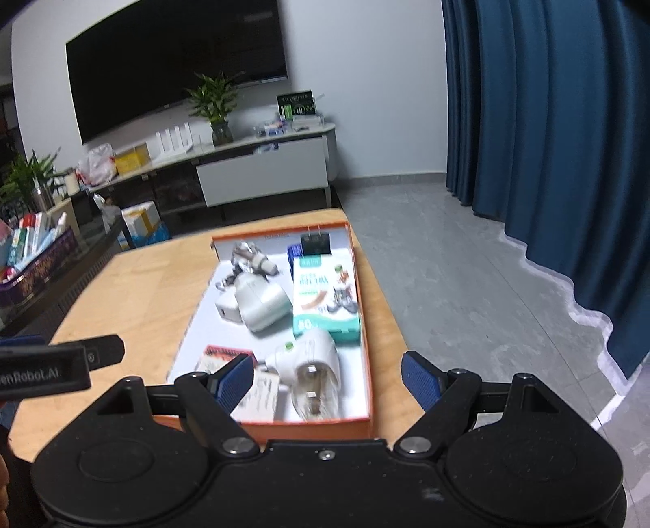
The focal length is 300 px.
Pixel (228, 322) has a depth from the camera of 0.4 m.
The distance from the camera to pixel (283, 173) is 1.3 m.
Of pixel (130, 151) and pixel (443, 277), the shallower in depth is pixel (443, 277).
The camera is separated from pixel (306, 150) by 1.3 m.
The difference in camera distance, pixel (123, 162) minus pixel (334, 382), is 1.1 m.
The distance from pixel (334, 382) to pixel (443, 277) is 0.9 m.
